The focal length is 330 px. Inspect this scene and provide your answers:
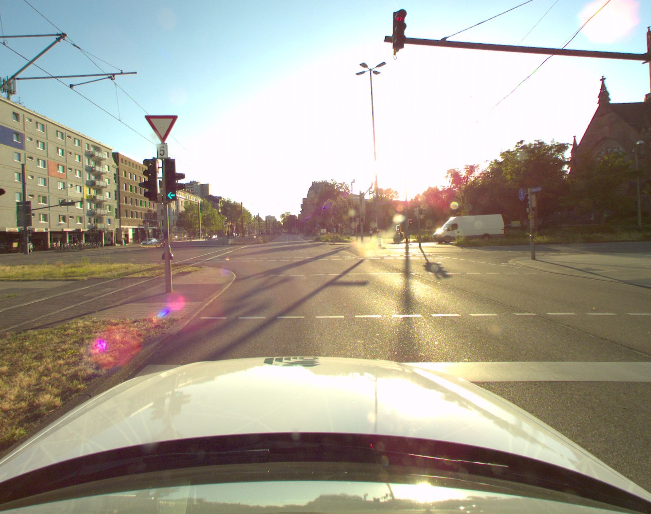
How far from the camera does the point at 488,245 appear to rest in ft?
88.7

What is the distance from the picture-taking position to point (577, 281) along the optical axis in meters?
10.7

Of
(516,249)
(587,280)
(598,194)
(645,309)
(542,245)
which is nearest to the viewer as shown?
(645,309)

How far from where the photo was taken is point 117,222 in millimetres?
68208

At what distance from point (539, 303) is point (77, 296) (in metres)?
10.9

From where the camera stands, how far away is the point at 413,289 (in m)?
8.99

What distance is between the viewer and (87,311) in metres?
6.43

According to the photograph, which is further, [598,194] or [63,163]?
[63,163]

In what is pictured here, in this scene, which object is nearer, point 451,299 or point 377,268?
point 451,299

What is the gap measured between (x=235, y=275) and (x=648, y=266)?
14075 mm

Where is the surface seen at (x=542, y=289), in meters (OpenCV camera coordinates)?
(5.30, 0.76, 9.13)

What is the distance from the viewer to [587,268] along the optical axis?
13.3m

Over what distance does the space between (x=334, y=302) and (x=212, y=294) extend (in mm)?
3118

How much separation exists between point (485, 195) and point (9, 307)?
78964 mm

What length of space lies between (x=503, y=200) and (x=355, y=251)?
44625 millimetres

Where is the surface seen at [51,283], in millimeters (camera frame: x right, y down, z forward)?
(-9242, 913, 10309)

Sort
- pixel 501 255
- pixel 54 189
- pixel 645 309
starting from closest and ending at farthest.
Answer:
pixel 645 309
pixel 501 255
pixel 54 189

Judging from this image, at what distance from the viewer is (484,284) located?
9.97m

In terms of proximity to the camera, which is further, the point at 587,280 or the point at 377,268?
the point at 377,268

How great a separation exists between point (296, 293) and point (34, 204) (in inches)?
2239

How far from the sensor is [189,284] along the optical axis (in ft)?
31.6

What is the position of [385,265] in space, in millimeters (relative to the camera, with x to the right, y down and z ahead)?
(2452, 322, 14798)

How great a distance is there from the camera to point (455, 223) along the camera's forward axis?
3611 cm
